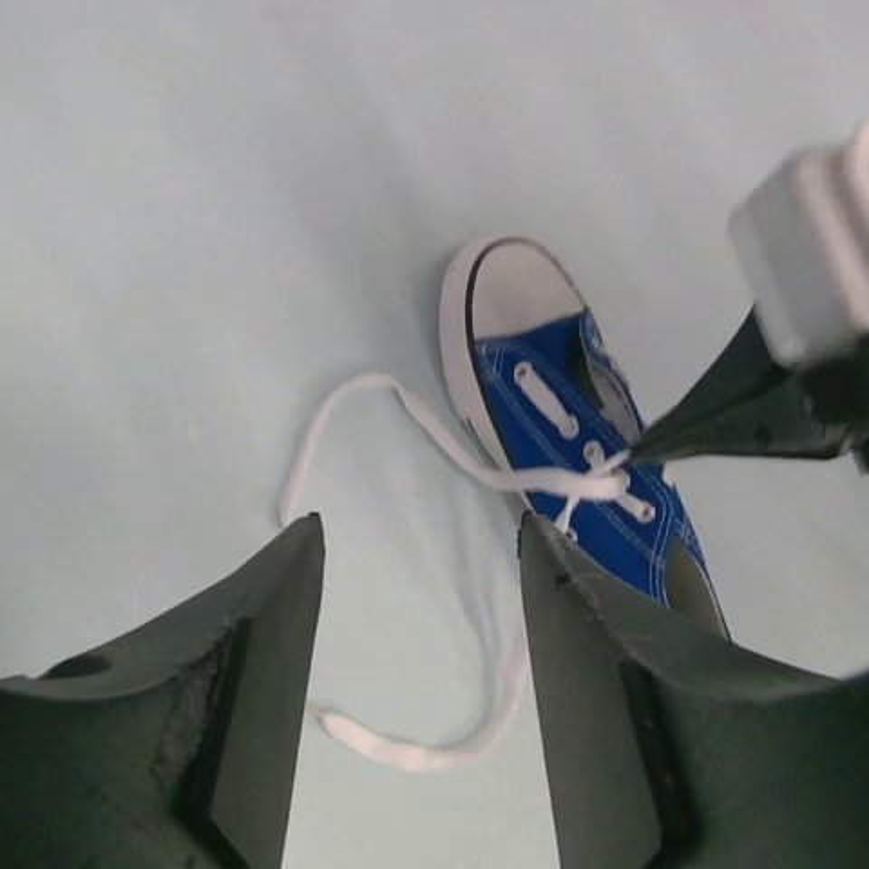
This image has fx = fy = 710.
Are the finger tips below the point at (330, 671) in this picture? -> no
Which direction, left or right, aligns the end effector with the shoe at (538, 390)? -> right
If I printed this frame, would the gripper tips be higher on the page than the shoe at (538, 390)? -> no
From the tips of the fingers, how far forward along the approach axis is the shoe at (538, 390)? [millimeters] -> roughly 147 mm
